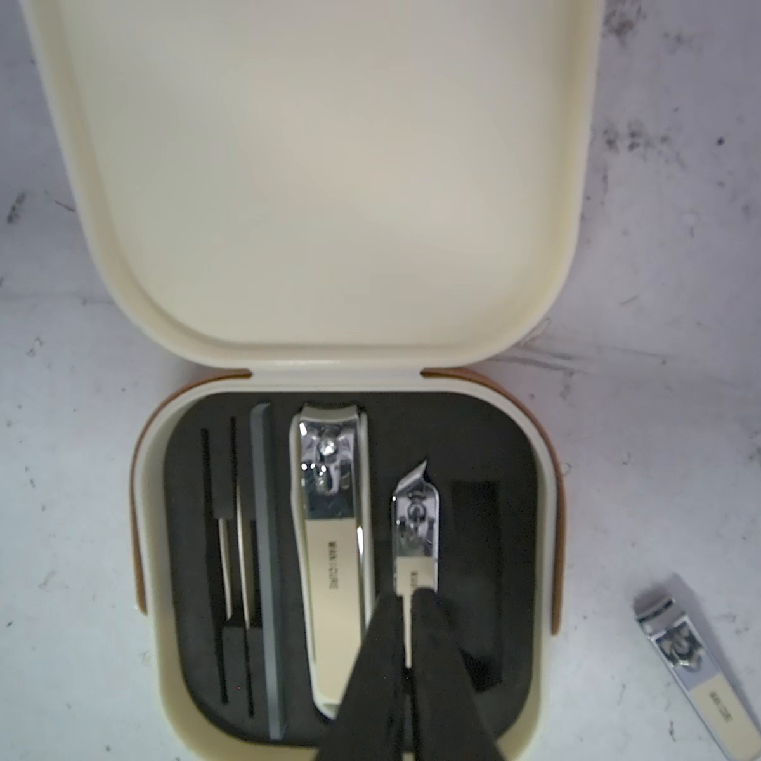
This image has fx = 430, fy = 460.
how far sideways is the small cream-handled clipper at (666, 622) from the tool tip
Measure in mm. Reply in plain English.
75 mm right to line up with the small cream-handled clipper at (666, 622).
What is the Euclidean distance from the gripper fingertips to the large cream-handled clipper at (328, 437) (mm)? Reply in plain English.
It's 42 mm.
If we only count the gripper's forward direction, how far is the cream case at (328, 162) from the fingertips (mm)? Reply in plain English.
38 mm ahead.
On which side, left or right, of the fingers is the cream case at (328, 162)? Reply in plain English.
Left for the cream case at (328, 162).
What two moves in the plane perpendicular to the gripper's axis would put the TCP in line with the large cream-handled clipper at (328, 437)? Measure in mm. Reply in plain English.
To line the gripper up with the large cream-handled clipper at (328, 437) in its own frame, it should move 19 mm left and 27 mm up.
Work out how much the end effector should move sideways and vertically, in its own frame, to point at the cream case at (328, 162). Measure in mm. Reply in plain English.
To center the cream case at (328, 162) on the tool axis, the gripper moves 17 mm left and 85 mm up.
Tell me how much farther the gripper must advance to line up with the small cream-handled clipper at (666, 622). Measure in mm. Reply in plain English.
About 18 mm.
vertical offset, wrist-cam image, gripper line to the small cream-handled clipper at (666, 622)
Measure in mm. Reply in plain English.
Nudge it 27 mm down.
